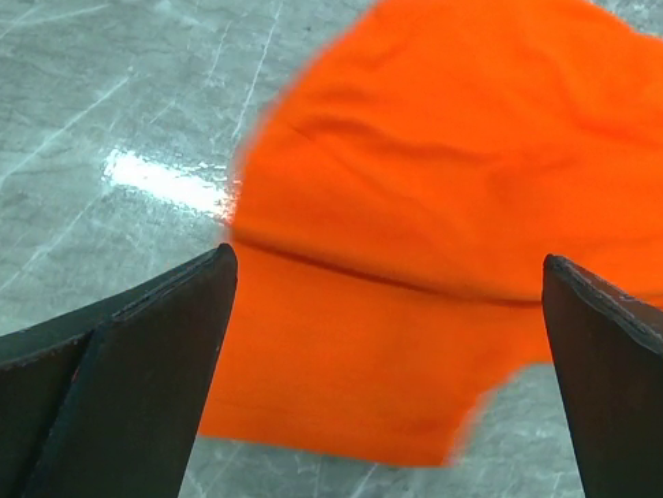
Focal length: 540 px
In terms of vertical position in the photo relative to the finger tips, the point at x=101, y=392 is further down.
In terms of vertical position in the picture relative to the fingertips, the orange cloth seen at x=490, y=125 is further up.
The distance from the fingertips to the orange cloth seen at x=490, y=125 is 19.5 cm.
